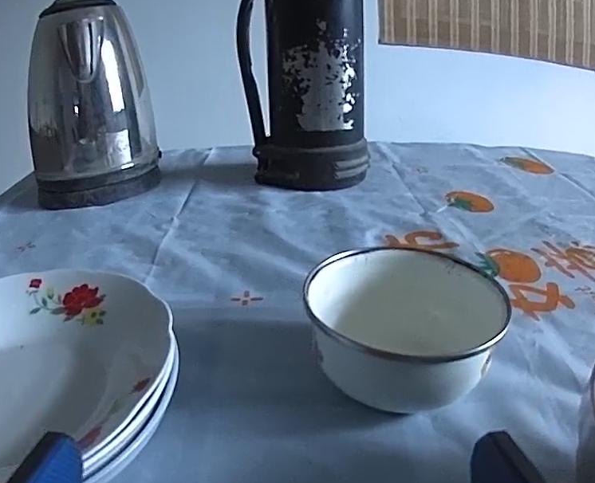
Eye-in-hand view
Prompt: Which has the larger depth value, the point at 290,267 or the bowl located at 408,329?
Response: point at 290,267

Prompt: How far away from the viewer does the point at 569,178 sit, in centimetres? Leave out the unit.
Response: 62

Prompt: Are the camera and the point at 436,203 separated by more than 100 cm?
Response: No

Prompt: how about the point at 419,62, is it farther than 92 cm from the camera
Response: Yes

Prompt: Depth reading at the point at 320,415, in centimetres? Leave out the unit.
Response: 23

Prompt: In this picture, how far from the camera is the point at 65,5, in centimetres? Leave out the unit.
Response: 46

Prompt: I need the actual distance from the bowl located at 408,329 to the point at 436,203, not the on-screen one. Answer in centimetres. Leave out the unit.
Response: 25

